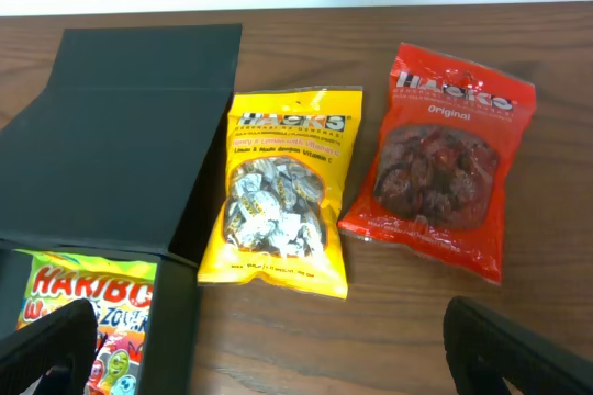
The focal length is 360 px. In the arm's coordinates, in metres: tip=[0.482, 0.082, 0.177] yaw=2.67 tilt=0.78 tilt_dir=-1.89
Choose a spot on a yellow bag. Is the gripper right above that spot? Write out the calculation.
Yellow bag: pixel (284, 192)
Where the gripper would land: (301, 323)
Gap right in the image ~ -0.007 m
Gap up in the image ~ 0.091 m
Image right, in the arm's axes = (cos(yaw), sin(yaw)) = (cos(2.67), sin(2.67)) = (-0.891, 0.454)
Image up, in the arm's axes = (-sin(yaw), cos(yaw)) = (-0.454, -0.891)
Move = gap right * image right + gap up * image up = -0.007 * (-0.891, 0.454) + 0.091 * (-0.454, -0.891) = (-0.035, -0.084) m
Target = tip + move = (0.482, 0.082) + (-0.035, -0.084) = (0.447, -0.002) m
Length of the move = sqrt((-0.035)**2 + (-0.084)**2) = 0.091 m
Lined up (within 0.02 m)? 0.091 >= 0.02, so no
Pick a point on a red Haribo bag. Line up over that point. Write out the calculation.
Red Haribo bag: pixel (438, 159)
Where the gripper would land: (301, 323)
Gap right in the image ~ 0.105 m
Gap up in the image ~ 0.112 m
Image right, in the arm's axes = (cos(yaw), sin(yaw)) = (cos(2.67), sin(2.67)) = (-0.891, 0.454)
Image up, in the arm's axes = (-sin(yaw), cos(yaw)) = (-0.454, -0.891)
Move = gap right * image right + gap up * image up = 0.105 * (-0.891, 0.454) + 0.112 * (-0.454, -0.891) = (-0.144, -0.052) m
Target = tip + move = (0.482, 0.082) + (-0.144, -0.052) = (0.338, 0.030) m
Length of the move = sqrt((-0.144)**2 + (-0.052)**2) = 0.153 m
Lined up already (within 0.02 m)? 0.153 >= 0.02, so no
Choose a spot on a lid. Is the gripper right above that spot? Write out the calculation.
Lid: pixel (104, 143)
Where the gripper would land: (301, 323)
Gap right in the image ~ -0.154 m
Gap up in the image ~ 0.139 m
Image right, in the arm's axes = (cos(yaw), sin(yaw)) = (cos(2.67), sin(2.67)) = (-0.891, 0.454)
Image up, in the arm's axes = (-sin(yaw), cos(yaw)) = (-0.454, -0.891)
Move = gap right * image right + gap up * image up = -0.154 * (-0.891, 0.454) + 0.139 * (-0.454, -0.891) = (0.074, -0.194) m
Target = tip + move = (0.482, 0.082) + (0.074, -0.194) = (0.556, -0.112) m
Length of the move = sqrt(0.074**2 + (-0.194)**2) = 0.208 m
Lined up (within 0.02 m)? 0.208 >= 0.02, so no
